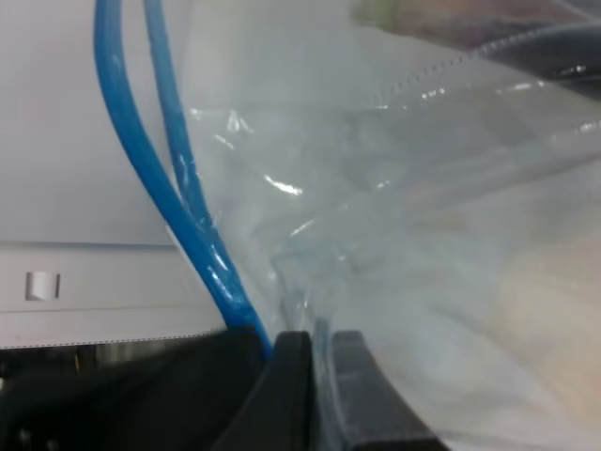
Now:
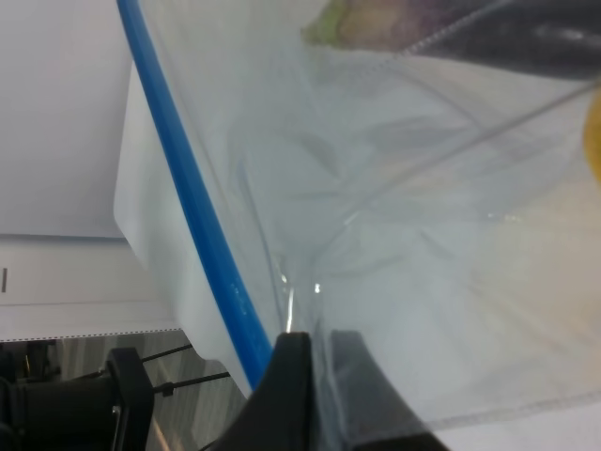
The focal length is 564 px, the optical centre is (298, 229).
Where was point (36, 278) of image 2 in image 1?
[88, 284]
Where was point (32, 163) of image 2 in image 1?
[86, 173]
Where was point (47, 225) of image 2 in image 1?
[100, 234]
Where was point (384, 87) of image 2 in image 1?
[459, 94]
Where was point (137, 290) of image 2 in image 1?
[185, 296]
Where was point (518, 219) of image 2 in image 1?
out of view
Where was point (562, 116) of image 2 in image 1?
out of view
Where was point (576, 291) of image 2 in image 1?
out of view
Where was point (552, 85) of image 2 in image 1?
out of view
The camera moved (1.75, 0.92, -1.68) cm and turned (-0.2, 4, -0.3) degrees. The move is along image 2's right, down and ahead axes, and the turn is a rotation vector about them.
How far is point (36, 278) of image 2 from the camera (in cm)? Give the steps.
Same point in image 1: (88, 284)
Lens distortion: small
With the camera's turn undone = (88, 284) rotated by (0.2, -4, 0.3) degrees = (42, 282)
Parallax in x = 42 - 36 = 6 px, too small to triangulate
Estimated depth ≈ 142.4 cm
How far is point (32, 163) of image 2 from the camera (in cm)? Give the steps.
Same point in image 1: (86, 173)
Lens distortion: small
With the camera's turn undone = (86, 173) rotated by (0.2, -4, 0.3) degrees = (40, 168)
Parallax in x = 40 - 32 = 8 px, too small to triangulate
Estimated depth ≈ 90.6 cm
